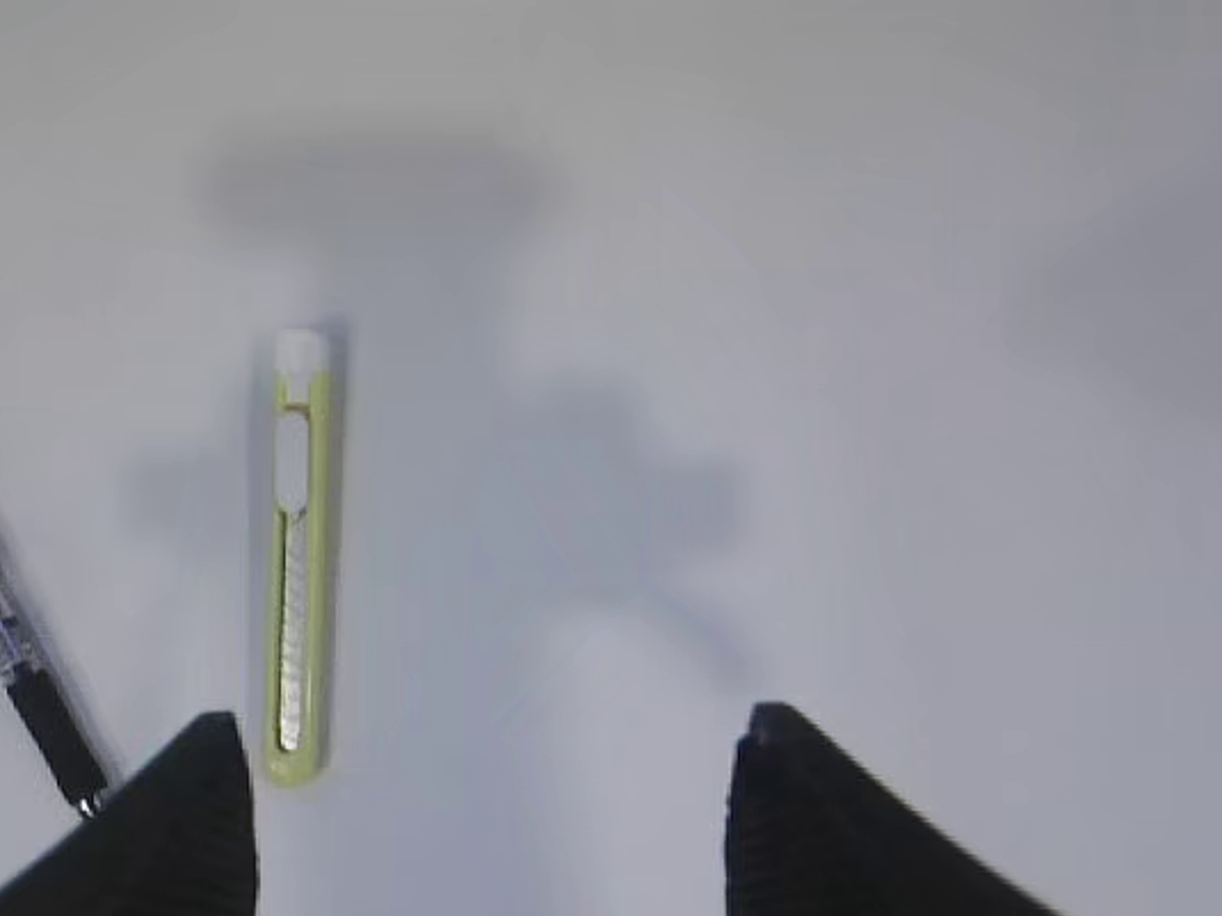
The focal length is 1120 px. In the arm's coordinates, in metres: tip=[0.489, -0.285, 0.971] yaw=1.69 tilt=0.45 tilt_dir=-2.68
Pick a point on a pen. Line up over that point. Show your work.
Pen: pixel (12, 649)
Going straight down, the gripper lands at: (581, 598)
Offset right in the picture ≈ -0.156 m
Offset up in the picture ≈ -0.013 m
Picture right, in the arm's axes = (cos(yaw), sin(yaw)) = (cos(1.69), sin(1.69)) = (-0.119, 0.993)
Picture up, in the arm's axes = (-sin(yaw), cos(yaw)) = (-0.993, -0.119)
Move = offset right × picture right + offset up × picture up = -0.156 × (-0.119, 0.993) + (-0.013) × (-0.993, -0.119) = (0.031, -0.153) m
Goal = tip + move = (0.489, -0.285) + (0.031, -0.153) = (0.520, -0.438) m
Length of the move = √(0.031² + (-0.153)²) = 0.156 m
Lined up before the move (within 0.02 m)? 0.156 ≥ 0.02, so no
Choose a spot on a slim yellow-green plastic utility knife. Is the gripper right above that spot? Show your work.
Slim yellow-green plastic utility knife: pixel (300, 588)
Going straight down, the gripper lands at: (581, 598)
Offset right in the picture ≈ -0.077 m
Offset up in the picture ≈ 0.003 m
Picture right, in the arm's axes = (cos(yaw), sin(yaw)) = (cos(1.69), sin(1.69)) = (-0.119, 0.993)
Picture up, in the arm's axes = (-sin(yaw), cos(yaw)) = (-0.993, -0.119)
Move = offset right × picture right + offset up × picture up = -0.077 × (-0.119, 0.993) + 0.003 × (-0.993, -0.119) = (0.006, -0.077) m
Goal = tip + move = (0.489, -0.285) + (0.006, -0.077) = (0.495, -0.362) m
Length of the move = √(0.006² + (-0.077)²) = 0.077 m
Lined up (within 0.02 m)? 0.077 ≥ 0.02, so no
